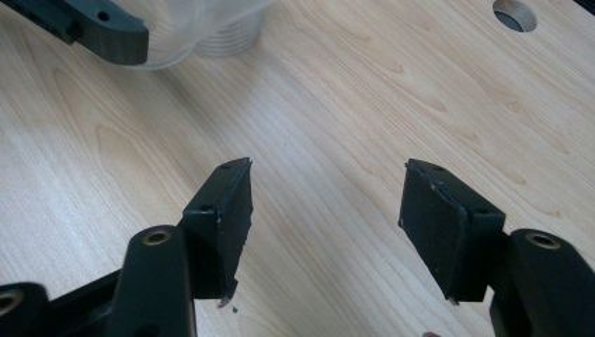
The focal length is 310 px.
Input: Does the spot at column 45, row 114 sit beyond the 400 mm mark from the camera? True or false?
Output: False.
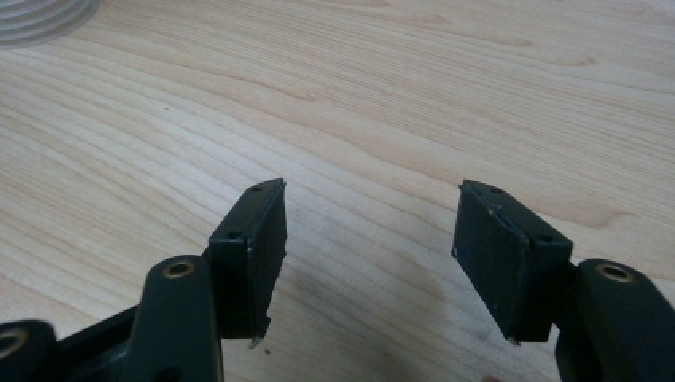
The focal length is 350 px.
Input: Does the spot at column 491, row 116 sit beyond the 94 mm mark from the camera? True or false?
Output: True.
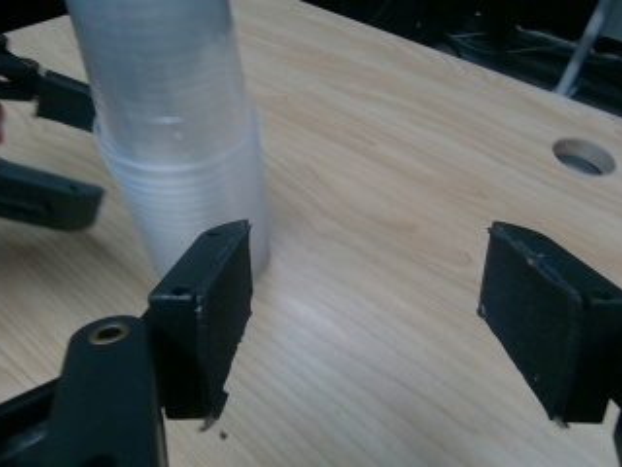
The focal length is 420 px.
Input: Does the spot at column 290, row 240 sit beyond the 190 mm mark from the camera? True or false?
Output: True.
